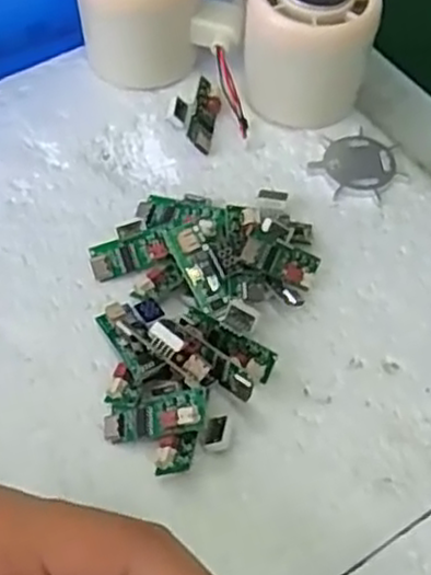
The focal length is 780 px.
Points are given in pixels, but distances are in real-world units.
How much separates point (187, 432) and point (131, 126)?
16.0 cm

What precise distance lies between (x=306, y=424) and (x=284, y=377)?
20mm

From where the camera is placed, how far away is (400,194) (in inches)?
13.40

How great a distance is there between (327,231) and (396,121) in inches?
3.36

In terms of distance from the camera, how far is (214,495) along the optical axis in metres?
0.267

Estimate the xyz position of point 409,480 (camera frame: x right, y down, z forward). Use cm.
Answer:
(6.9, 6.9, 27.4)

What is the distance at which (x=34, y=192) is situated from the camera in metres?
0.343

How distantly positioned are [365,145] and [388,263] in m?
0.061

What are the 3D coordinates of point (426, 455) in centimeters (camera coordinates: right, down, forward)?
(7.6, 6.1, 27.9)

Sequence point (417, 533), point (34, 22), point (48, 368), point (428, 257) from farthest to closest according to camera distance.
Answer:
point (34, 22) → point (428, 257) → point (48, 368) → point (417, 533)

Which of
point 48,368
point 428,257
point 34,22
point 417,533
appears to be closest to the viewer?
point 417,533

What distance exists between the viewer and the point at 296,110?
1.167ft

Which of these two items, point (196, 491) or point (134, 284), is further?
point (134, 284)

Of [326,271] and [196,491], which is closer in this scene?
[196,491]

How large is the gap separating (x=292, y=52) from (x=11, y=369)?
0.175 m

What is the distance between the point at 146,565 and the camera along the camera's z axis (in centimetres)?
19.3

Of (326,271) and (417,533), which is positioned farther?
(326,271)

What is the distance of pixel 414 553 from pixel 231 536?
0.062 m

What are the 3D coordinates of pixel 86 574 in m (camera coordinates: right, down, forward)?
(-0.032, 0.072, 0.192)

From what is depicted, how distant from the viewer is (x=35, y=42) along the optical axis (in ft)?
1.313

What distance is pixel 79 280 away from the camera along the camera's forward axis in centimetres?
31.3

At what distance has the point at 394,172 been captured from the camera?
0.344 m

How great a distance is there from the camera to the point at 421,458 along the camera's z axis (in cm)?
27.8
